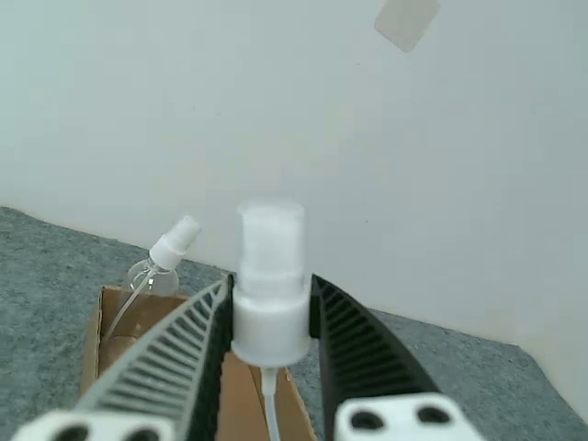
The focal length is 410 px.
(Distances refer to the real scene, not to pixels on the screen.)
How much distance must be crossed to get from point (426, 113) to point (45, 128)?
459mm

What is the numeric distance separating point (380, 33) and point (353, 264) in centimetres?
33.0

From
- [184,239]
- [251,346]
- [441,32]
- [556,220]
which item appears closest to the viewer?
[251,346]

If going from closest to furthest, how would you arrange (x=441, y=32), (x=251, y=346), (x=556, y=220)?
(x=251, y=346) → (x=441, y=32) → (x=556, y=220)

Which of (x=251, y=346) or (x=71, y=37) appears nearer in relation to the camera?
(x=251, y=346)

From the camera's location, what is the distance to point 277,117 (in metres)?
0.509

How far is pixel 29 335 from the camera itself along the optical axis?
0.354 metres

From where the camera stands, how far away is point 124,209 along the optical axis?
0.541m

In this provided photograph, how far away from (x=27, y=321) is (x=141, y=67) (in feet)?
0.926

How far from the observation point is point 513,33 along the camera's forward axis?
0.486 m

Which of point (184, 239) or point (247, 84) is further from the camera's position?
point (247, 84)

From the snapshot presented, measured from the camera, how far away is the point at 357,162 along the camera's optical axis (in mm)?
558

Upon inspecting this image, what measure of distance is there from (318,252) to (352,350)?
1.752 ft

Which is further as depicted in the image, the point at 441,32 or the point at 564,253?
the point at 564,253

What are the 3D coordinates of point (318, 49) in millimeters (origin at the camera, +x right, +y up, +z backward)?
(29, 199, -474)

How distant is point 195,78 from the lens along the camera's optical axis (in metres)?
0.472

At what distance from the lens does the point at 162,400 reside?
0.257 ft

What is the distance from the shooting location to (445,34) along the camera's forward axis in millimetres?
481

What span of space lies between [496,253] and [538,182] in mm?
127

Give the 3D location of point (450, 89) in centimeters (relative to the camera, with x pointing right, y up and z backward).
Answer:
(19.6, 16.6, -51.6)

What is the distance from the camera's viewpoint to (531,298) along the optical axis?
2.400 feet

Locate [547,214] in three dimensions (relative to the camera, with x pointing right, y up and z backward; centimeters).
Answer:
(39.2, 1.4, -64.0)

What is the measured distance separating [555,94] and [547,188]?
5.79 inches
